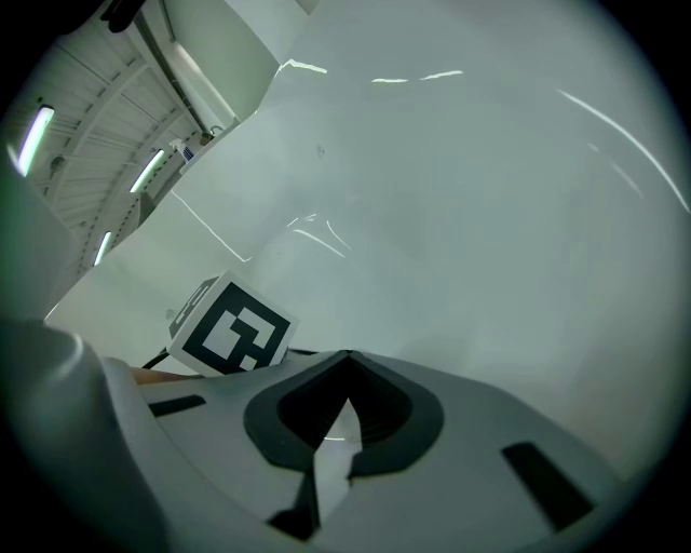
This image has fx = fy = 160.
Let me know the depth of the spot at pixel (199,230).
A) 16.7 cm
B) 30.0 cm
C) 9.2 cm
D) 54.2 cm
D
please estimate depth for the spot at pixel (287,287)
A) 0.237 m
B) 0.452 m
B
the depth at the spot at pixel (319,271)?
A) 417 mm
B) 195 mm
A
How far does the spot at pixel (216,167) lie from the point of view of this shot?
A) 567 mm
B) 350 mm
A
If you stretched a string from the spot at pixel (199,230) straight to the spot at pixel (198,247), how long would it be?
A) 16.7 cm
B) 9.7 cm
B
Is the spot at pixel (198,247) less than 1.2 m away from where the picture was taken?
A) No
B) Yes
B
